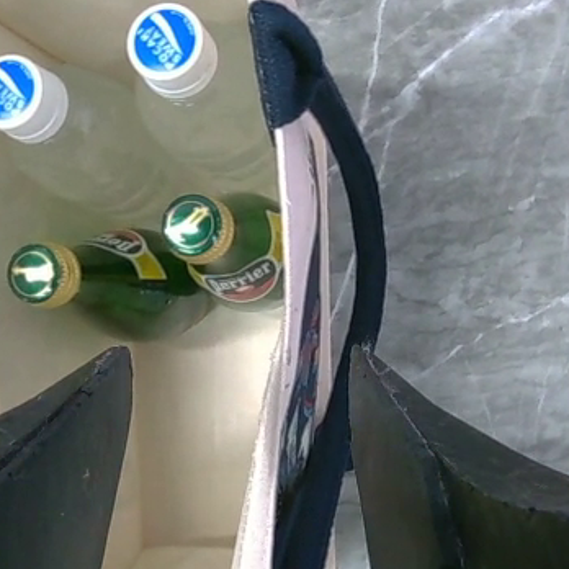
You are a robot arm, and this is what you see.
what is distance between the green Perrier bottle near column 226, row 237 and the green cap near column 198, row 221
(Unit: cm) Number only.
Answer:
1.4
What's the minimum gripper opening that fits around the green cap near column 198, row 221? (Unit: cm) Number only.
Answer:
2.7
